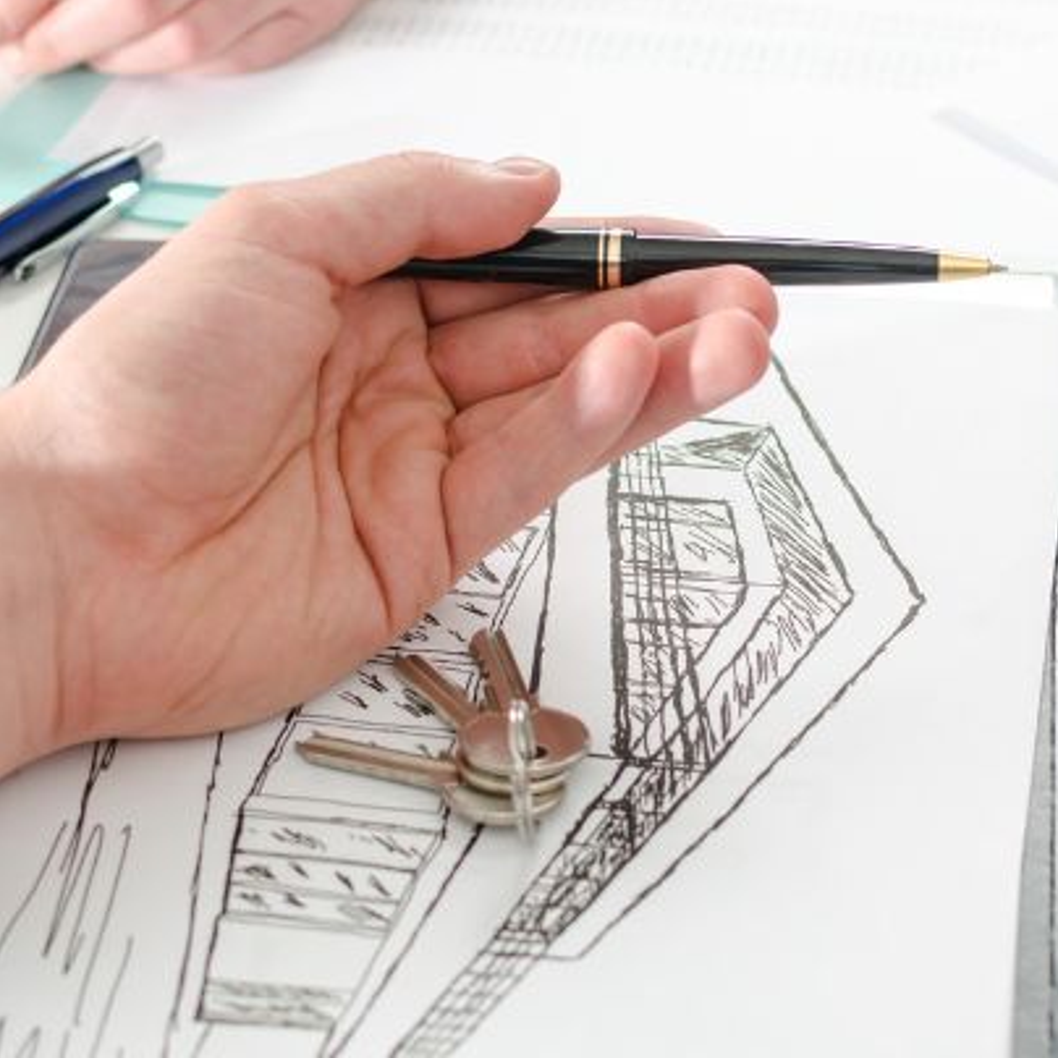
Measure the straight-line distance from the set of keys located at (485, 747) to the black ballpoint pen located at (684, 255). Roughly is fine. 13 centimetres
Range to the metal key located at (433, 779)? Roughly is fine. 66 centimetres
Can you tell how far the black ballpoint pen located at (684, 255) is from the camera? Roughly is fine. 75 centimetres
